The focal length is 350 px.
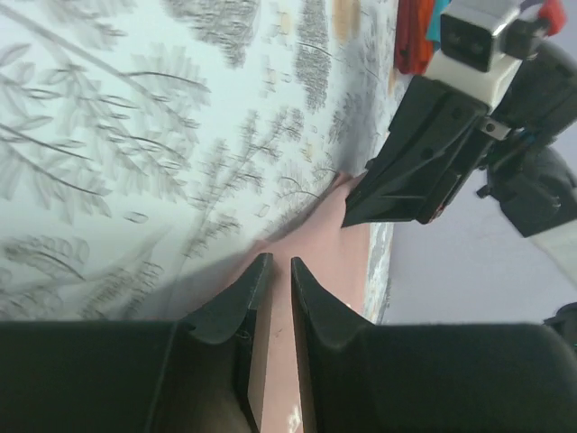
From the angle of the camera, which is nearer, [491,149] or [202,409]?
[202,409]

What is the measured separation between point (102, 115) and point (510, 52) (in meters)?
0.267

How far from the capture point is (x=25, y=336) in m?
0.033

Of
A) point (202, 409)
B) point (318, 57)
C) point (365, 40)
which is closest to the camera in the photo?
point (202, 409)

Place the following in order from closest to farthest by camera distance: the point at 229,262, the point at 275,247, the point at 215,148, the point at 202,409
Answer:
the point at 202,409
the point at 215,148
the point at 229,262
the point at 275,247

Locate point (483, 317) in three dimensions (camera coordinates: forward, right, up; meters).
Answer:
(0.842, 0.486, -0.236)

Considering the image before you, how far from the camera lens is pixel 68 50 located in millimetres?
68

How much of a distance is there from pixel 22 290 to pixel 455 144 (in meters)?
0.270

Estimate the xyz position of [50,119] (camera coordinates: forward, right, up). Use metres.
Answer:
(0.067, -0.044, 0.019)

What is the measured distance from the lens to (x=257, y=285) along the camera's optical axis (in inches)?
4.21

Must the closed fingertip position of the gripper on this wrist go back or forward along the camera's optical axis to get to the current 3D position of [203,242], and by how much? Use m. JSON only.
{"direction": "back", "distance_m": 0.029}

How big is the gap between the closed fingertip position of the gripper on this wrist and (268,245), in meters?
0.018

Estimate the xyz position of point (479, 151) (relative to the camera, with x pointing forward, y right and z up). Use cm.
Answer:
(26.6, 15.0, 5.2)

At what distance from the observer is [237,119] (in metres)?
0.129

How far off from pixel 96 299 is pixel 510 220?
369mm

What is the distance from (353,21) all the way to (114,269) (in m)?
0.255

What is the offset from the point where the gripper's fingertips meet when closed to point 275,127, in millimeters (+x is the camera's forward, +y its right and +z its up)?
(11, -1, 60)

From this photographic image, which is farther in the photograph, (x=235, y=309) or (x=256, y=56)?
(x=256, y=56)

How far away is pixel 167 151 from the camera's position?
98 mm

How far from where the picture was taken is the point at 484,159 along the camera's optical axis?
33.2 cm

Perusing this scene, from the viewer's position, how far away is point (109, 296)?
0.282 ft

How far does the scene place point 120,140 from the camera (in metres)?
0.083

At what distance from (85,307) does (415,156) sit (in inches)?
9.29

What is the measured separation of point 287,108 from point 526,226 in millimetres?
295

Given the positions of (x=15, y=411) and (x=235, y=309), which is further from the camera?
(x=235, y=309)

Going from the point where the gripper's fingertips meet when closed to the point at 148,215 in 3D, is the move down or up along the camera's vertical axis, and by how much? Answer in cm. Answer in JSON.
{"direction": "up", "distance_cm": 1.9}

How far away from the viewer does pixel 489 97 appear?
0.251 metres
